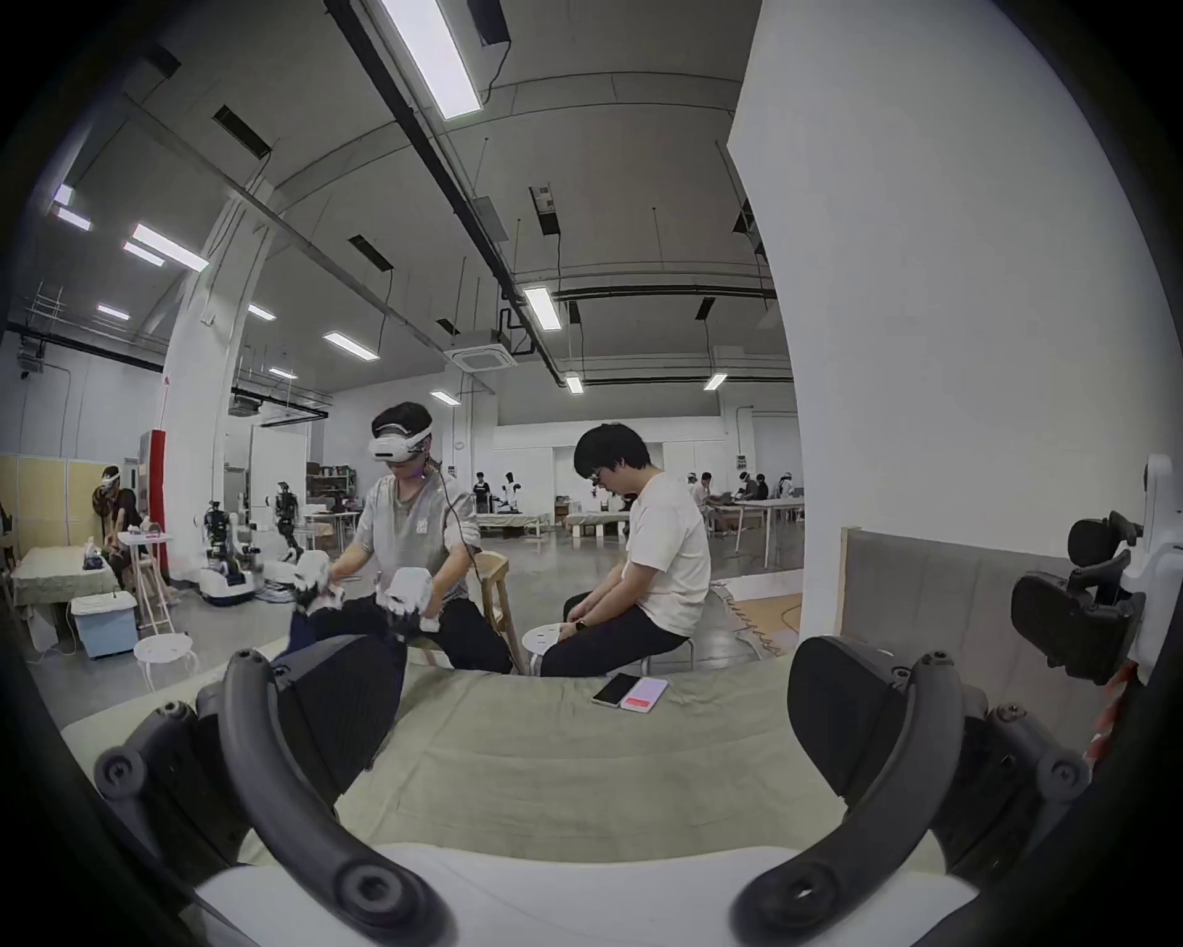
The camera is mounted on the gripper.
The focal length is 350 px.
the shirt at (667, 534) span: 0.489 m
